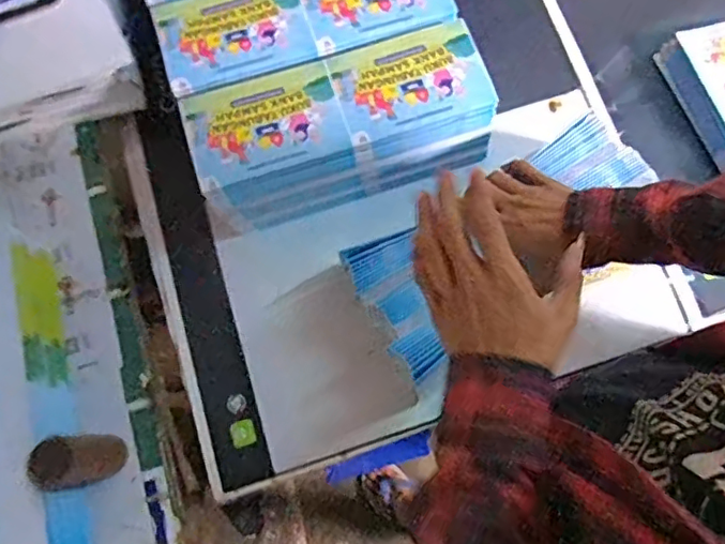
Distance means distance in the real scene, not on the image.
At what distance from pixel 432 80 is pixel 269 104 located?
0.168 metres

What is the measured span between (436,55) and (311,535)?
3.807 feet

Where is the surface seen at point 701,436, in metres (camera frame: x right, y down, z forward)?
(0.181, 0.088, 0.316)

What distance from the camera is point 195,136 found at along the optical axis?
620 mm

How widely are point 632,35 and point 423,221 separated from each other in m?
0.519

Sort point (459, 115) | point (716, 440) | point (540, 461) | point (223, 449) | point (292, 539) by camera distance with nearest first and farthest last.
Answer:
point (716, 440) → point (540, 461) → point (459, 115) → point (223, 449) → point (292, 539)

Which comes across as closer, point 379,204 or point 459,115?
point 459,115

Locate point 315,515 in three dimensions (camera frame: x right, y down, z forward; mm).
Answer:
(-106, 557, 1419)

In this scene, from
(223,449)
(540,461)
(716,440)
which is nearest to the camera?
(716,440)

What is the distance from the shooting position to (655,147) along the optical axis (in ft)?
2.372

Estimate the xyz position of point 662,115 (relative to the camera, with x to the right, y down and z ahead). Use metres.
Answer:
(0.373, -0.195, 0.731)

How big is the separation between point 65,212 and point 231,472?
13.62 inches

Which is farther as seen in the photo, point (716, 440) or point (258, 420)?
point (258, 420)

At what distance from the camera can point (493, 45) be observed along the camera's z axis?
2.552 feet

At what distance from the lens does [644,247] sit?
1.604 feet

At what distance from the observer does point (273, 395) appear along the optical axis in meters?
0.692

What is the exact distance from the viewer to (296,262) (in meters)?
0.715

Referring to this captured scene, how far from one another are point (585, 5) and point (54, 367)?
2.496 feet

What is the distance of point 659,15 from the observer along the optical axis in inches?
30.01

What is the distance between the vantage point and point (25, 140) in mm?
719

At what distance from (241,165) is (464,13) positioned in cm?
39.5

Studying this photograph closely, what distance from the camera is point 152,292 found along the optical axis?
71.0cm

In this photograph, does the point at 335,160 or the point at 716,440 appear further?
the point at 335,160
